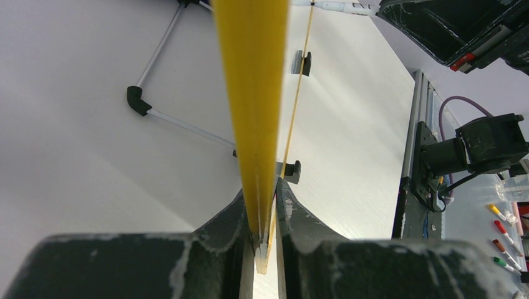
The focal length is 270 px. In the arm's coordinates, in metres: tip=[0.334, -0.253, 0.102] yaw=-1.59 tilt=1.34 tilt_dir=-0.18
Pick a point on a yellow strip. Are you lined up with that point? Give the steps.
Yellow strip: at (250, 20)
Spot straight below the gripper: (200, 211)
Offset right in the image ≈ -0.067 m (as if seen from straight overhead; perspective puts the point's pixel right of the landing spot)
Offset up in the image ≈ -0.009 m (as if seen from straight overhead; perspective puts the point's pixel above the landing spot)
Image right, in the arm's axes = (cos(yaw), sin(yaw)) = (cos(-1.59), sin(-1.59)) = (-0.019, -1.000)
Image up, in the arm's axes = (-sin(yaw), cos(yaw)) = (1.000, -0.019)
Move = offset right × image right + offset up × image up = -0.067 × (-0.019, -1.000) + (-0.009) × (1.000, -0.019) = (-0.008, 0.067) m
Target = tip + move = (0.334, -0.253) + (-0.008, 0.067) = (0.326, -0.186) m
Length of the move = √((-0.008)² + 0.067²) = 0.067 m
Lined up (within 0.02 m)? 0.067 ≥ 0.02, so no
